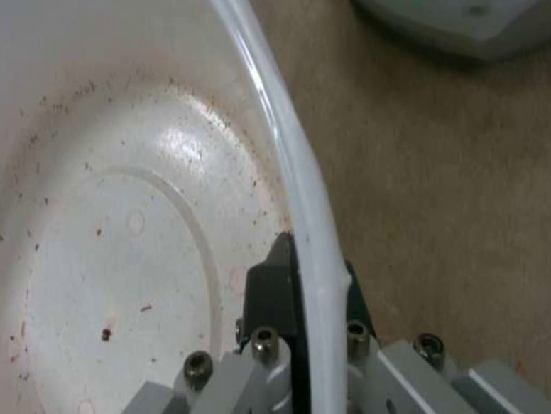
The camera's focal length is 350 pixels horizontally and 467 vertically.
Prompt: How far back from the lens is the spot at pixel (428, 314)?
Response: 0.648 meters

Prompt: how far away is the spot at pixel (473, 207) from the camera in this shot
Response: 0.623 meters

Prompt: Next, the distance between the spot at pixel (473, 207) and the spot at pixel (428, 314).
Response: 0.164 meters

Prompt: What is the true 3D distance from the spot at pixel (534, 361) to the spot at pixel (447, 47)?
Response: 0.421 meters

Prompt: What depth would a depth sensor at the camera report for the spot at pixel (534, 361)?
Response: 0.590 meters

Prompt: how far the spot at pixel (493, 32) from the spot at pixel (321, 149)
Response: 0.316 meters

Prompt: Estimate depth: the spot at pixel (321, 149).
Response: 0.716 meters

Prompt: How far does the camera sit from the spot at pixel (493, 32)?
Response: 0.506 meters

